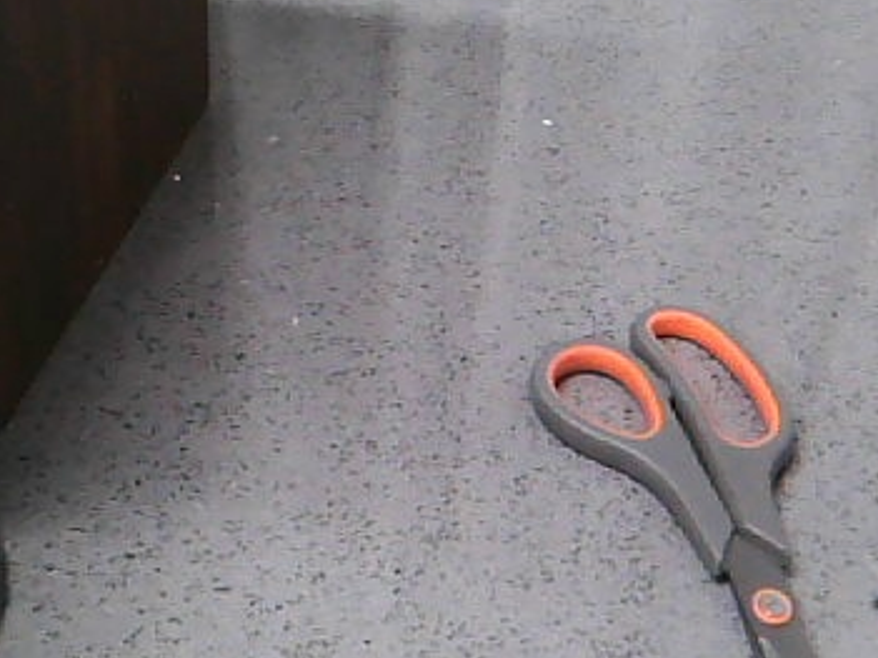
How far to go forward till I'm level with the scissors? 21cm
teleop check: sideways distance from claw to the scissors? 7cm right
